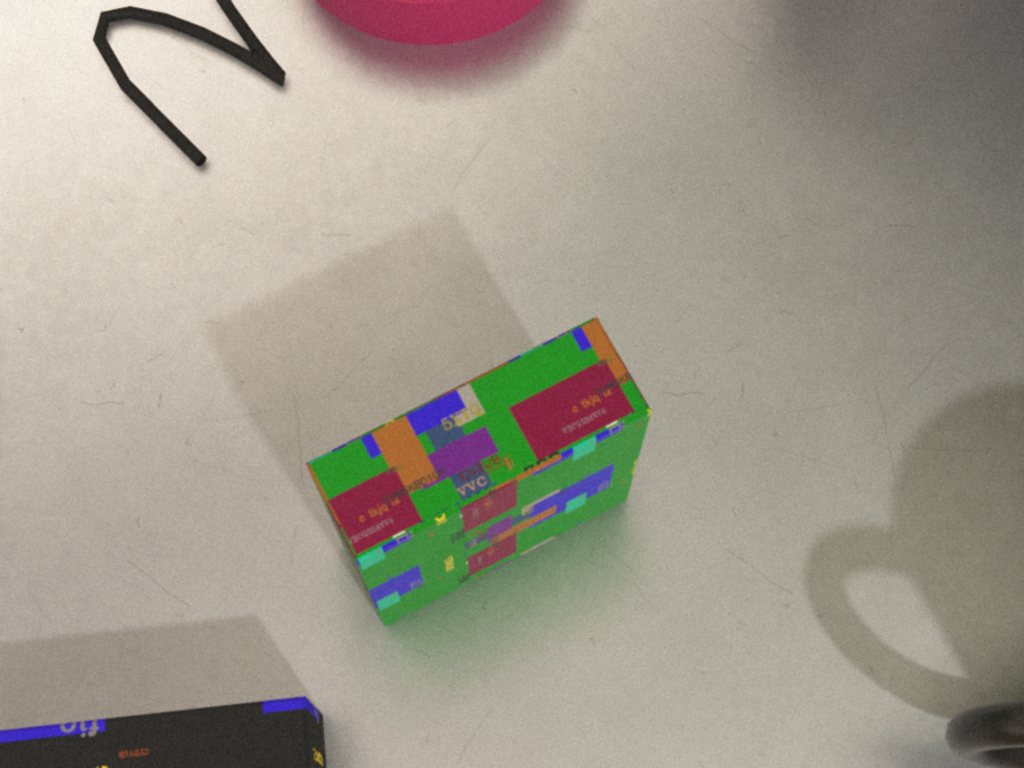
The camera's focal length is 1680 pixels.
(1) Distance from camera to the box at column 485, row 470: does it exceed 29cm?
A) No B) Yes
Solution: B) Yes
(2) Tell me if the spot at pixel column 218, row 720 is farther away than the spot at pixel column 181, row 144.
A) Yes B) No
Solution: B) No
(3) the camera and the spot at pixel column 392, row 498 more than 90cm apart?
A) No B) Yes
Solution: A) No
